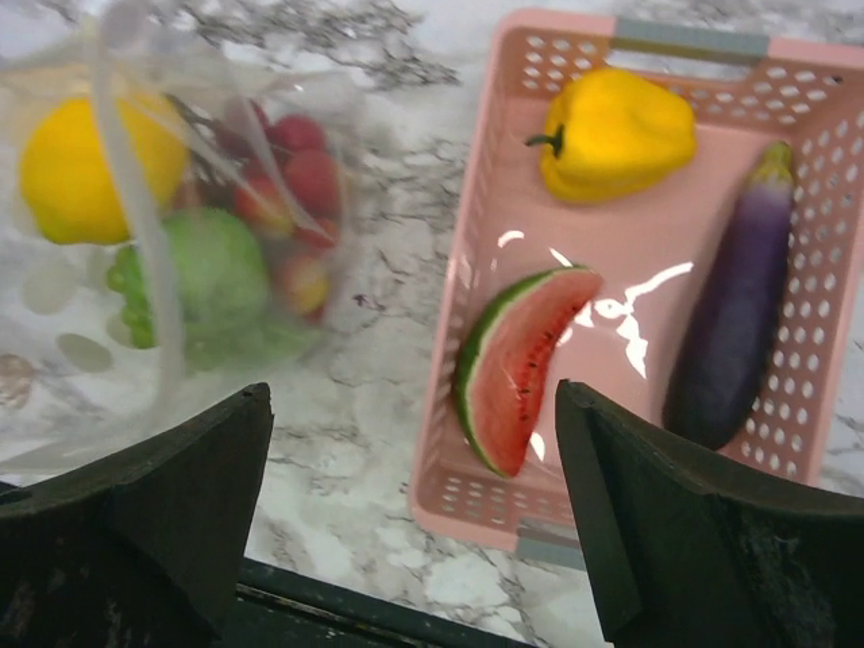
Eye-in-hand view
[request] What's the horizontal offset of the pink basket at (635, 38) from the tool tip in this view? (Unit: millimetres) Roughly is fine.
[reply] right 114
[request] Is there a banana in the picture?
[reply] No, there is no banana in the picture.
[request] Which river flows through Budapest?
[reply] The Danube
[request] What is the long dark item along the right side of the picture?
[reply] It is a purple eggplant.
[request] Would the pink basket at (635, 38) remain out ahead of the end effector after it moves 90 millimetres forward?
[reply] yes
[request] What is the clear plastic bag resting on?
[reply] The clear plastic bag is resting on a marble-patterned surface.
